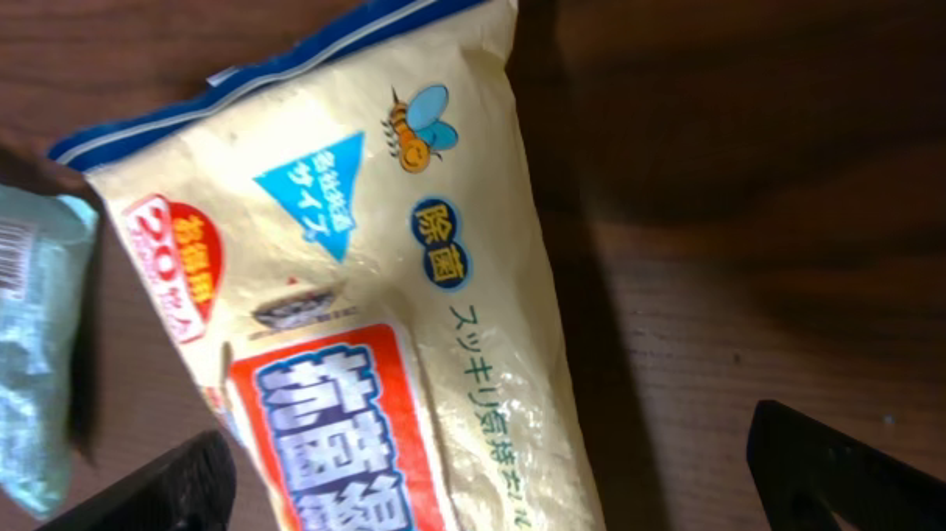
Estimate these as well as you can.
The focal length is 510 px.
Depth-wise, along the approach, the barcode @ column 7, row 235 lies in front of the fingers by 90 mm.
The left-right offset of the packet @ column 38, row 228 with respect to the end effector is 154 mm left.
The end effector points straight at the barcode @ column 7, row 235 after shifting 162 mm left and 13 mm up.
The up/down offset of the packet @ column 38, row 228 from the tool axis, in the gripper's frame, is 14 mm up.
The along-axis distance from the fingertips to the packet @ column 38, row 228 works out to 94 mm.
